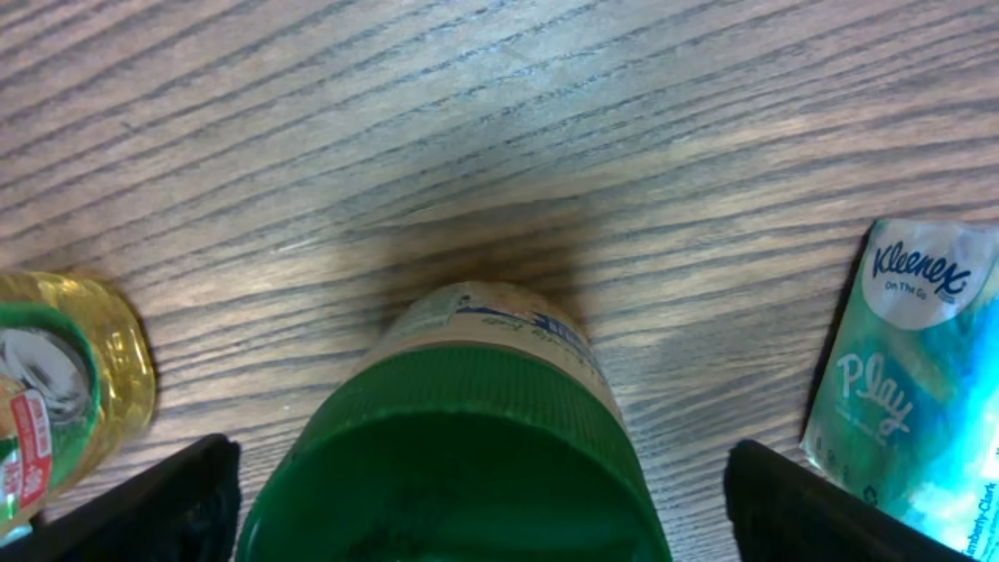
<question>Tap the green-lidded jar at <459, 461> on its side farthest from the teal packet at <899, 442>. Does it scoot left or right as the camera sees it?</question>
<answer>Right.</answer>
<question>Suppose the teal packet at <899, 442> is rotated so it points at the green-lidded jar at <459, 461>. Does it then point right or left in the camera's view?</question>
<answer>Left.</answer>
